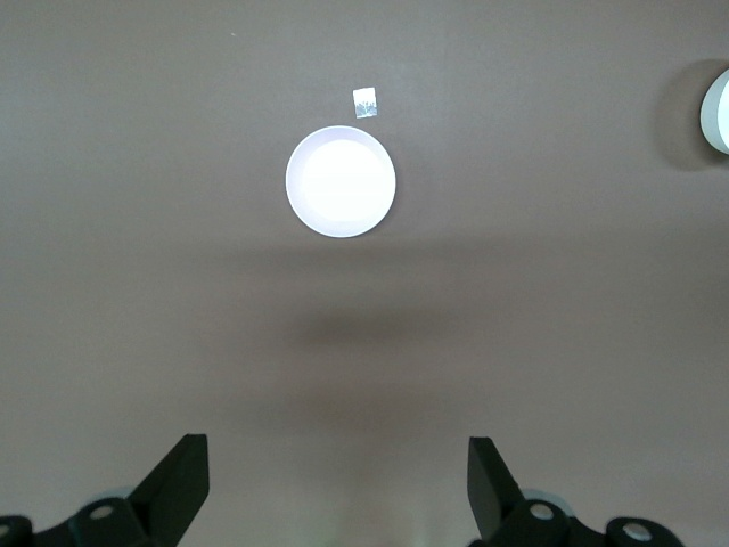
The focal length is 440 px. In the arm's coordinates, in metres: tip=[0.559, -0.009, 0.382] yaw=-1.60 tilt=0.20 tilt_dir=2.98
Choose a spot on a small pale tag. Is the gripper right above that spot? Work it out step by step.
Small pale tag: pixel (365, 104)
Where the gripper would land: (367, 239)
Gap right in the picture ≈ 0.001 m
Gap up in the picture ≈ 0.154 m
Picture right, in the arm's axes = (cos(yaw), sin(yaw)) = (cos(-1.60), sin(-1.60)) = (-0.029, -1.000)
Picture up, in the arm's axes = (-sin(yaw), cos(yaw)) = (1.000, -0.029)
Move = gap right · picture right + gap up · picture up = 0.001 · (-0.029, -1.000) + 0.154 · (1.000, -0.029) = (0.154, -0.005) m
New position = tip + move = (0.559, -0.009) + (0.154, -0.005) = (0.713, -0.014) m
Distance to move = √(0.154² + (-0.005)²) = 0.154 m
Lined up (within 0.02 m)? 0.154 ≥ 0.02, so no
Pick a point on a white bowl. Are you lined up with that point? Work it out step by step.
White bowl: pixel (341, 182)
Where the gripper would land: (367, 239)
Gap right in the picture ≈ -0.029 m
Gap up in the picture ≈ 0.067 m
Picture right, in the arm's axes = (cos(yaw), sin(yaw)) = (cos(-1.60), sin(-1.60)) = (-0.029, -1.000)
Picture up, in the arm's axes = (-sin(yaw), cos(yaw)) = (1.000, -0.029)
Move = gap right · picture right + gap up · picture up = -0.029 · (-0.029, -1.000) + 0.067 · (1.000, -0.029) = (0.068, 0.027) m
New position = tip + move = (0.559, -0.009) + (0.068, 0.027) = (0.627, 0.018) m
Distance to move = √(0.068² + 0.027²) = 0.073 m
Lined up (within 0.02 m)? 0.073 ≥ 0.02, so no
